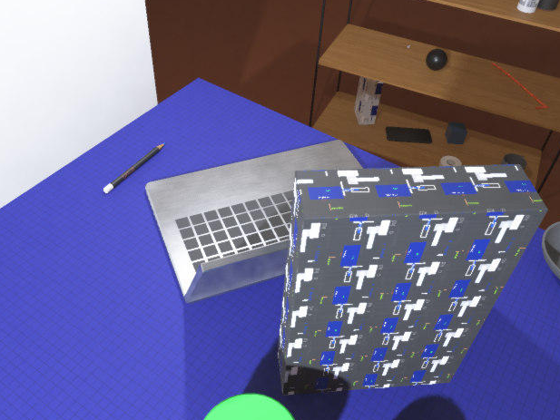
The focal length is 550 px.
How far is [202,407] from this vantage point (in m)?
0.55

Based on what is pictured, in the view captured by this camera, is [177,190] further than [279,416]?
Yes

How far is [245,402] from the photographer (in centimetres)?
45.7

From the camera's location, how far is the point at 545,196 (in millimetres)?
1790

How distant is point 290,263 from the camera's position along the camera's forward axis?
0.46 metres

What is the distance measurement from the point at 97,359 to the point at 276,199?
0.998 feet

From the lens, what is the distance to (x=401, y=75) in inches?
67.69

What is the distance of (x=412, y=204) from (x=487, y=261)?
0.09 meters

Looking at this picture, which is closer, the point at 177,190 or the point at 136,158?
the point at 177,190

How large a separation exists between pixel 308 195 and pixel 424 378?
0.945 feet

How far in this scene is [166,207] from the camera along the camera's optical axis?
0.73 m

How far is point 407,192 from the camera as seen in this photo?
15.82 inches

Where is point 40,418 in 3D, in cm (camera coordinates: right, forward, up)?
(-23.3, 53.6, -20.3)

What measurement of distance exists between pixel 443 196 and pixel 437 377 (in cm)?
25.7

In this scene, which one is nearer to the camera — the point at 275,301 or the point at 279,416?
the point at 279,416

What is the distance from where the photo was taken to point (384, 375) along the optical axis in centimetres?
55.7

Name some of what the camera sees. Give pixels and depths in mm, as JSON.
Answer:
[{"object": "box", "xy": [397, 270], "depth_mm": 432}, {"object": "pen", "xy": [132, 169], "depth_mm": 784}]

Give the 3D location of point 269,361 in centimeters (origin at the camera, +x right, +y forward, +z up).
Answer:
(-1.2, 59.2, -16.3)
